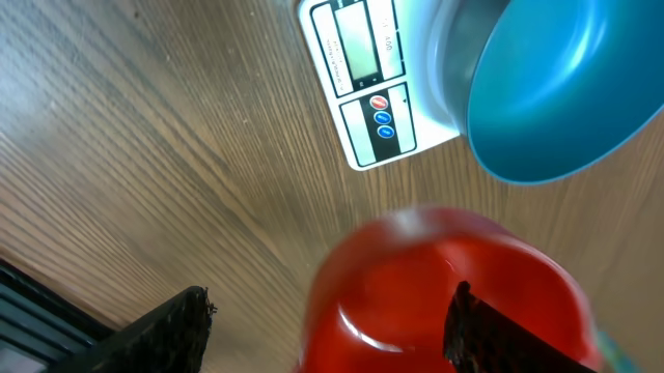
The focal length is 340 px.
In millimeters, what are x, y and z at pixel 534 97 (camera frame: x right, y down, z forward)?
(169, -75, 279)

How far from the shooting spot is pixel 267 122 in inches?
10.84

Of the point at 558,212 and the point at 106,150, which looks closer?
the point at 106,150

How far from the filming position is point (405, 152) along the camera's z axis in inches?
12.10

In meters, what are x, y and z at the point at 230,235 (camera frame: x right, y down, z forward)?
(-0.102, 0.048, 0.336)

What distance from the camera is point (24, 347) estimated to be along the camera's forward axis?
0.327 meters

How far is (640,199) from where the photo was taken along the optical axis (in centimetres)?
52.4

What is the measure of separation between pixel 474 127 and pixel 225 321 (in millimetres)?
358

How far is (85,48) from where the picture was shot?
21.1cm

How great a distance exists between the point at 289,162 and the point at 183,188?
0.310 feet

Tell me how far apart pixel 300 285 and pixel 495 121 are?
0.927 ft

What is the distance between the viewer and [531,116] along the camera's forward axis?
11.10 inches

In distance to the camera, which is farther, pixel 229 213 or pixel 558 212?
pixel 558 212

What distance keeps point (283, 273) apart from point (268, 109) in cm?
20.4

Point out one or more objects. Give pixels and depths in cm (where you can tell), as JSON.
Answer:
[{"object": "red cup", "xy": [436, 290]}, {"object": "bowl", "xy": [549, 93], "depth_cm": 27.8}]

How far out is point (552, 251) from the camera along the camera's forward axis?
0.543 meters

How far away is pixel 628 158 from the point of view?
17.61 inches

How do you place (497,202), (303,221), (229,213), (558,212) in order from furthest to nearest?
(558,212) > (497,202) > (303,221) > (229,213)
